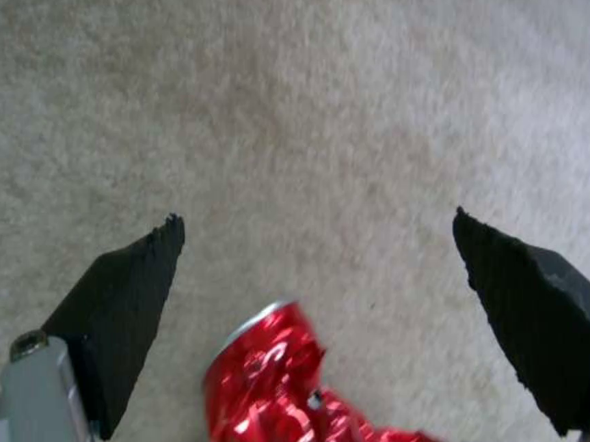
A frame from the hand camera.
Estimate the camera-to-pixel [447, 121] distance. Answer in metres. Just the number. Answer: 0.332
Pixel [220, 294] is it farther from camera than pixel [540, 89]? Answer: no
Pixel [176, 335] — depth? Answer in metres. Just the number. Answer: 0.168
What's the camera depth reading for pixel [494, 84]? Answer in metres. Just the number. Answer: 0.390
